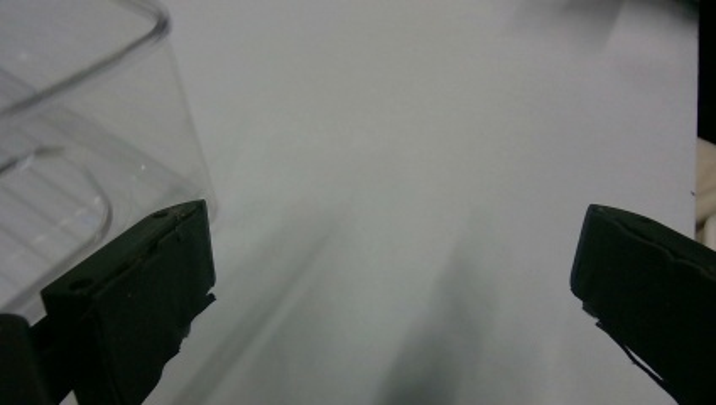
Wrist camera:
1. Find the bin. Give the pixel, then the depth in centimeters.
(76, 127), 16 centimeters
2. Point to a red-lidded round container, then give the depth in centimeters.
No red-lidded round container in view, so I can't say.
